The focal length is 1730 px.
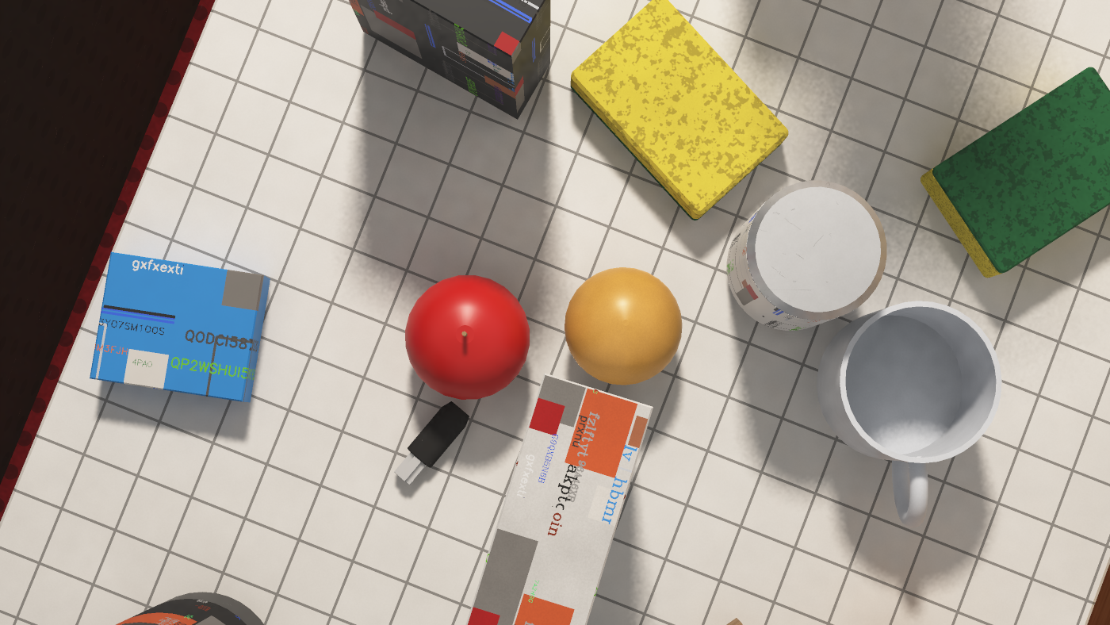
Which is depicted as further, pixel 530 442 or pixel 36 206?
pixel 36 206

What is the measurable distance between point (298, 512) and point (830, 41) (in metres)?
0.418

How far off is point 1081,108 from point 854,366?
195 millimetres

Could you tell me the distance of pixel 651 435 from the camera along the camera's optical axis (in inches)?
39.83

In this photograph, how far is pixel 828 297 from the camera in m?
0.907

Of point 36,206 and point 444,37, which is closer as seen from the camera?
point 444,37

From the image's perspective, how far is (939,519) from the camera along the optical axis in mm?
1009

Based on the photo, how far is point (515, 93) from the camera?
943 mm

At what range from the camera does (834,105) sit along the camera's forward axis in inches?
40.34

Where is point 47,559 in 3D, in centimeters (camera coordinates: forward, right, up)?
(100.5, -29.4, -14.3)

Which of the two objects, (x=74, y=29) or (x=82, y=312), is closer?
(x=74, y=29)

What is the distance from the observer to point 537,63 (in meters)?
0.965

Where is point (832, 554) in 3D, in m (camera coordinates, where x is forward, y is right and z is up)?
(1.008, 0.161, -0.140)

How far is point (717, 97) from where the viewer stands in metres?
0.993

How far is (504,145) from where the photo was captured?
1.022m

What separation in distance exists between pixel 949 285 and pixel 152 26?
3.200 ft

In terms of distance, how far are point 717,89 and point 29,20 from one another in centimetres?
66.3

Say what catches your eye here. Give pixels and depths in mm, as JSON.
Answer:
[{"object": "plug", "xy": [433, 441], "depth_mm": 998}, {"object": "mug", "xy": [910, 392], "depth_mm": 1010}]
